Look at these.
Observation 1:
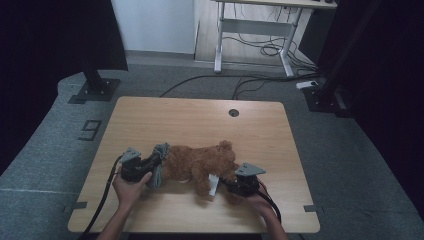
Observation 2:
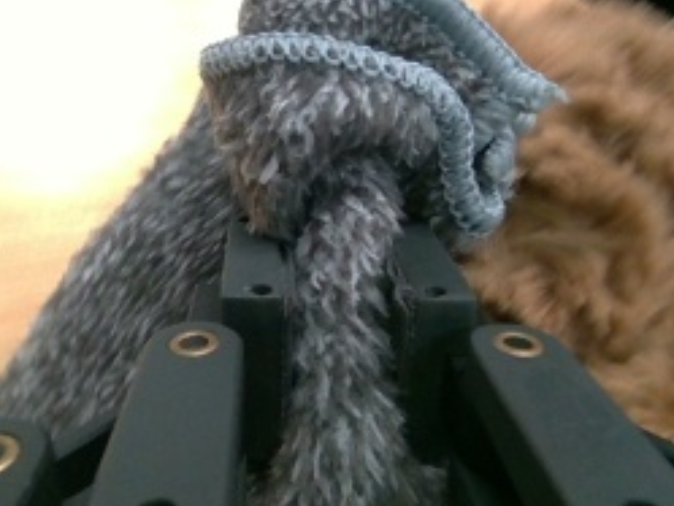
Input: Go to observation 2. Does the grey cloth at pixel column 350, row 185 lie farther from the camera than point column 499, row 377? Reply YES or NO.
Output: YES
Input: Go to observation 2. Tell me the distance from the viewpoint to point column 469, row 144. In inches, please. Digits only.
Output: 4.2
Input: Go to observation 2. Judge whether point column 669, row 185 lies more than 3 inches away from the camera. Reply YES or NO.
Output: YES
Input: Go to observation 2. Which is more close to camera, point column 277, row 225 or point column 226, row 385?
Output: point column 226, row 385
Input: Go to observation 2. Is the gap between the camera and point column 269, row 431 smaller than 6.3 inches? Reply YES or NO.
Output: YES
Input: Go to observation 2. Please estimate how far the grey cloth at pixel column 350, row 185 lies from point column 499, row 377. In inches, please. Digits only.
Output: 1.7
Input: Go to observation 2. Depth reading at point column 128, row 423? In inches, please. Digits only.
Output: 2.4
